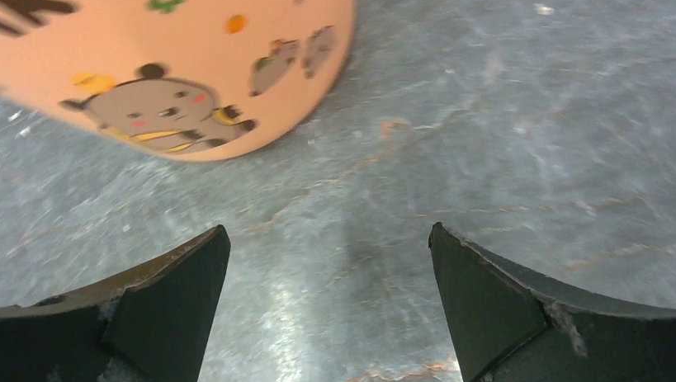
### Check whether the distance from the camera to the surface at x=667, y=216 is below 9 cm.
No.

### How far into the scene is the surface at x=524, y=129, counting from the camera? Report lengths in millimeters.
It's about 219 mm away.

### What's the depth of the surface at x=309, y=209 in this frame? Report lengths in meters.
Looks like 0.239 m.

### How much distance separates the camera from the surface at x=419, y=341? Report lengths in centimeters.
Estimated at 20.4 cm.

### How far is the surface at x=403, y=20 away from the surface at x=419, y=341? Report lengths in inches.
~8.5 in

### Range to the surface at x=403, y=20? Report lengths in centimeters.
The camera is 25.5 cm from the surface at x=403, y=20.

